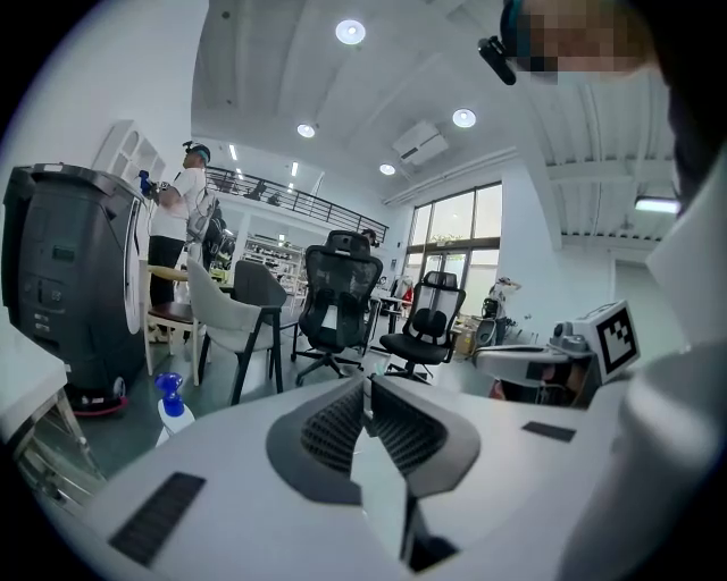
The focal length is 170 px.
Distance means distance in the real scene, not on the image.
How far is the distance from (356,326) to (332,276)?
0.386m

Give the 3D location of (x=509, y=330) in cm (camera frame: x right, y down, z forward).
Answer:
(266.1, 71.4, 256.4)

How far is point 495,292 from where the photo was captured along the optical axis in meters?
2.352

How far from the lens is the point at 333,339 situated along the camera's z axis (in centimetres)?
111.9

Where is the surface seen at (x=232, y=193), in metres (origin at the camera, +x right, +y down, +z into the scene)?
(-4.164, -3.116, 4.157)

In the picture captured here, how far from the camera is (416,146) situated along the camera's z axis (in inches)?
135.44

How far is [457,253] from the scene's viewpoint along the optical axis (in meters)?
4.180

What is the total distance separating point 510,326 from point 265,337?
3.314m

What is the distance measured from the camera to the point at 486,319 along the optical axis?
238.7 centimetres

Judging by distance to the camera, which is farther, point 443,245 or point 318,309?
point 443,245

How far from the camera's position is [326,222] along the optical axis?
5.457 m

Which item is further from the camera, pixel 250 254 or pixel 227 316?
pixel 250 254

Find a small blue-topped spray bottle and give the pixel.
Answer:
(172, 398)

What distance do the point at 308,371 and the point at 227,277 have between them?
4651mm

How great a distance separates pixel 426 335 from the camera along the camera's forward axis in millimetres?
1605

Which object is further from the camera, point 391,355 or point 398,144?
point 398,144

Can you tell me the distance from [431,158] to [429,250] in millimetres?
2764

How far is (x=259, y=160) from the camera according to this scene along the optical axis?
13.966 ft
